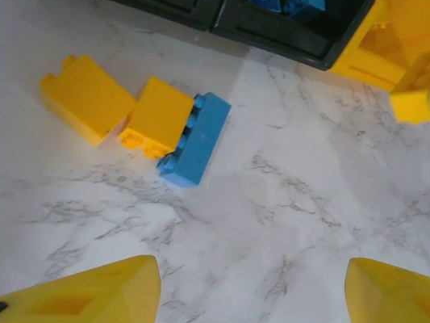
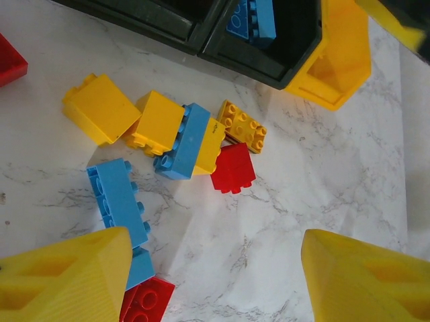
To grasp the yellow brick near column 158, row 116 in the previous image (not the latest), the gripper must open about 1.3 inches.
